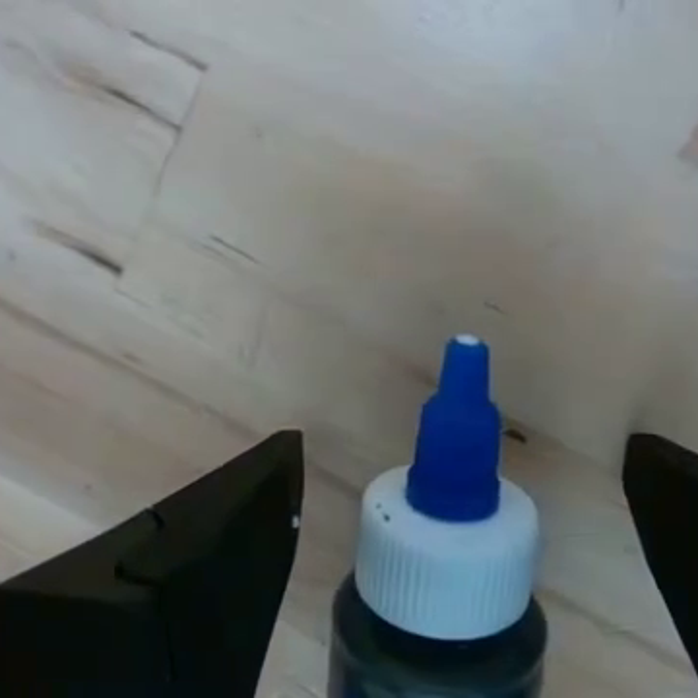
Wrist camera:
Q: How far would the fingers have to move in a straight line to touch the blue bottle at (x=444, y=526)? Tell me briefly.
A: Estimated at 25mm.
